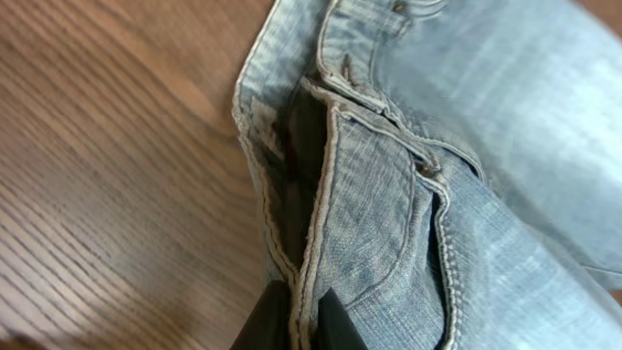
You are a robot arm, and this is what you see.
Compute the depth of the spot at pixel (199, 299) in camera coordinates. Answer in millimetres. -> 246 mm
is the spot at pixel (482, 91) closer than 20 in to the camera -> yes
